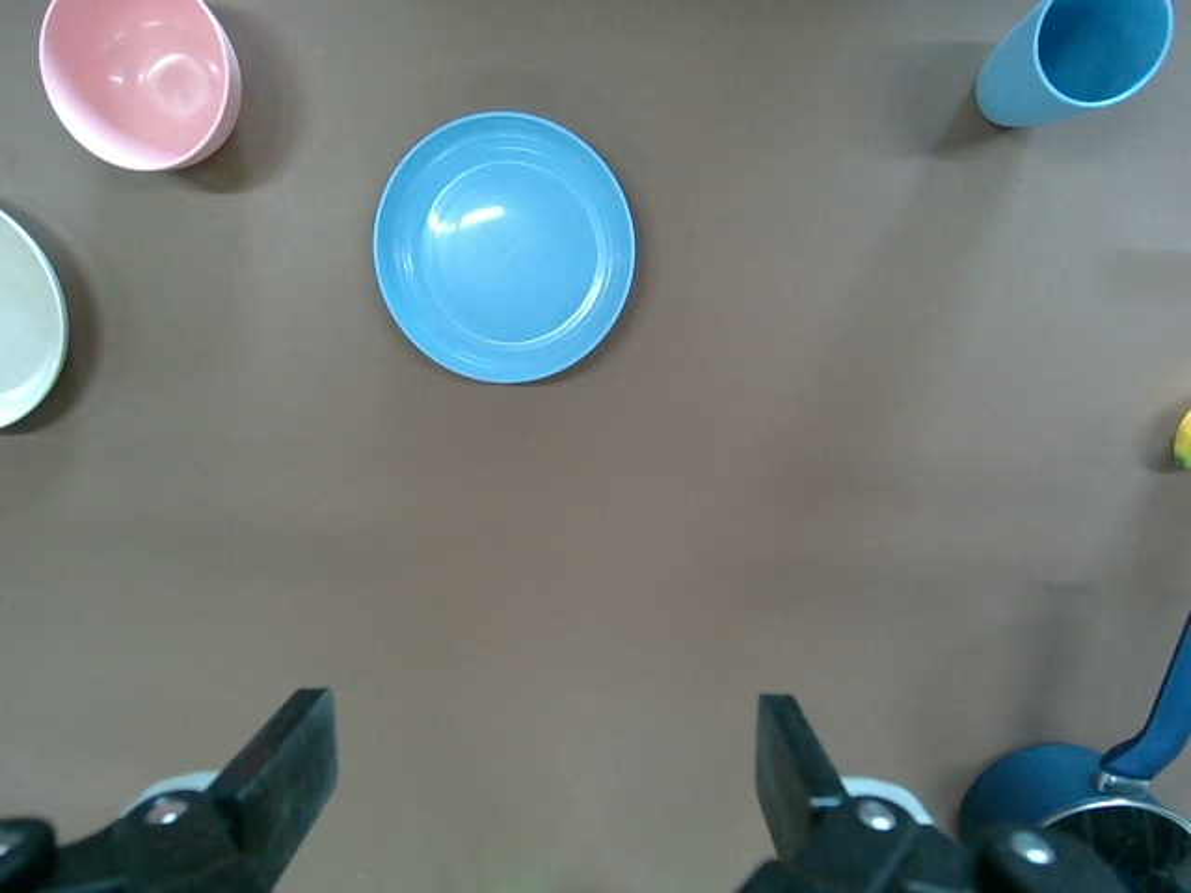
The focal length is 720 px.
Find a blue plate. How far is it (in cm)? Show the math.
Position in the image: (507, 246)
Edge pixels: (504, 112), (504, 384)
Size in the image = 384 - 112 = 272 px
Real size ≈ 20.3 cm
Depth = focal length * real size / size in the image = 720 * 20.3 / 272 = 53.7 cm
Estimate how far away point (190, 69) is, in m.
0.542
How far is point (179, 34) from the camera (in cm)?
53.2
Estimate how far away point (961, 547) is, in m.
0.592
